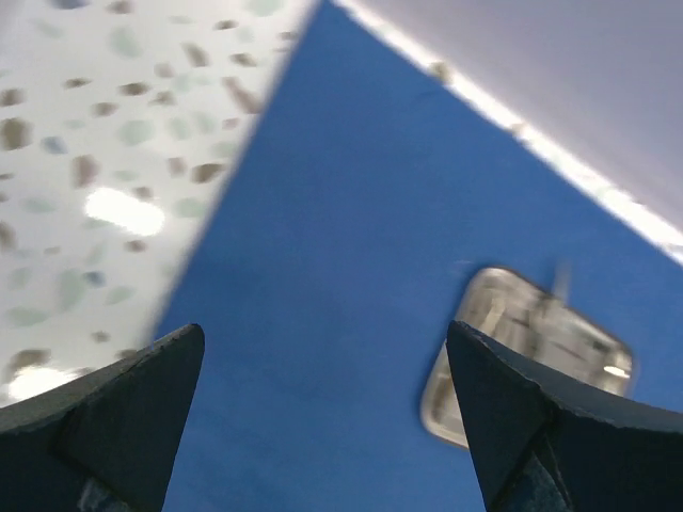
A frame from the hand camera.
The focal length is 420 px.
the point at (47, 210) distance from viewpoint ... 250mm
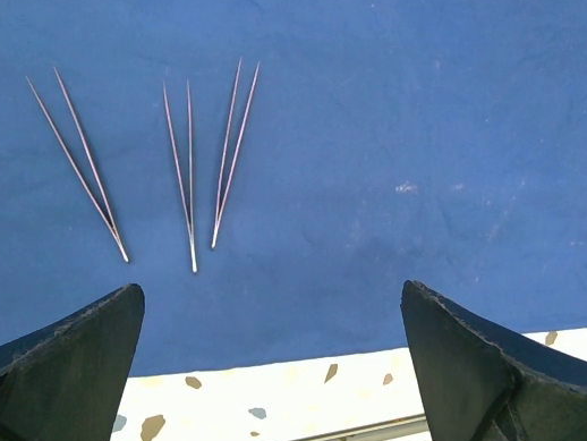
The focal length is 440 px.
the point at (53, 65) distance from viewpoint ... 278mm
